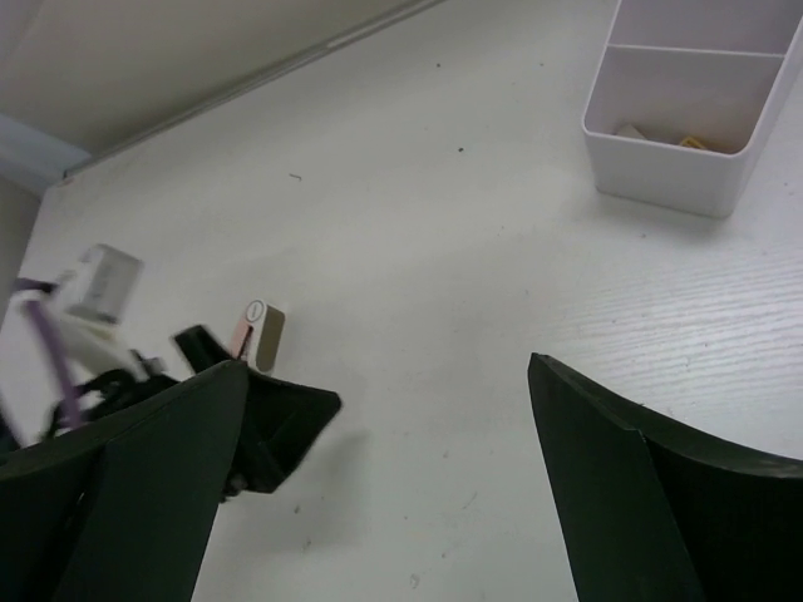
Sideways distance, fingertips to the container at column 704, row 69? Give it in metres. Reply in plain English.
Should be 0.177 m right.
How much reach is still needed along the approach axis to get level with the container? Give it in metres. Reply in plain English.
0.199 m from the fingertips.
